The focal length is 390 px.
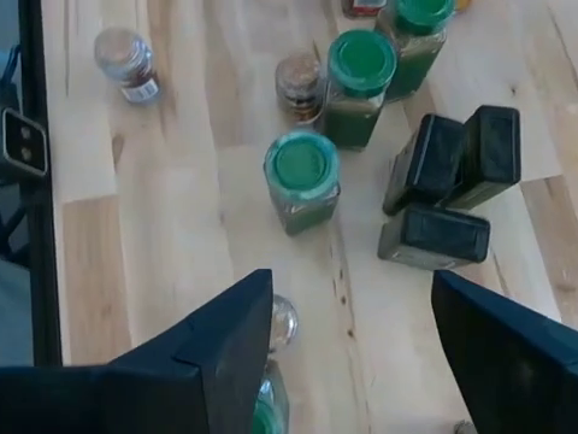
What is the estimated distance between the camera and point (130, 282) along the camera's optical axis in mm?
332

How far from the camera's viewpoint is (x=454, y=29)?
14.86 inches

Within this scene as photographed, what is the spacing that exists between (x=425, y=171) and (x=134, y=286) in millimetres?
247

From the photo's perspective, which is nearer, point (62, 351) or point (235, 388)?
point (235, 388)

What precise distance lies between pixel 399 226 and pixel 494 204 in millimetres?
132

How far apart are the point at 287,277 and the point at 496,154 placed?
18.5 centimetres

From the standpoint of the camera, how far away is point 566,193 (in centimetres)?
33.7

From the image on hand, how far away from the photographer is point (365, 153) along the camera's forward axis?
35.1 cm

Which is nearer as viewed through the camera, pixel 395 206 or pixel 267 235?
pixel 395 206

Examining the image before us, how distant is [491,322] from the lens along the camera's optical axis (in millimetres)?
73

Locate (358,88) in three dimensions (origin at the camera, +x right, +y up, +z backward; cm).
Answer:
(4.5, 8.2, -24.8)

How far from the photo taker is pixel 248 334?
8.1 centimetres

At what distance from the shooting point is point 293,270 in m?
0.33

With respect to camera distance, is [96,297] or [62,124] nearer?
[96,297]

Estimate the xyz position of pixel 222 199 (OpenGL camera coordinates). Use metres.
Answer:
(-0.057, 0.015, -0.346)

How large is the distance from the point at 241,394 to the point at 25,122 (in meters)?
0.34

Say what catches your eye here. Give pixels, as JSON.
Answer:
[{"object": "tiny clear jar", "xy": [283, 318]}, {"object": "green lid", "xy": [264, 415]}]

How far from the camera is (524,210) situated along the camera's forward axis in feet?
1.10
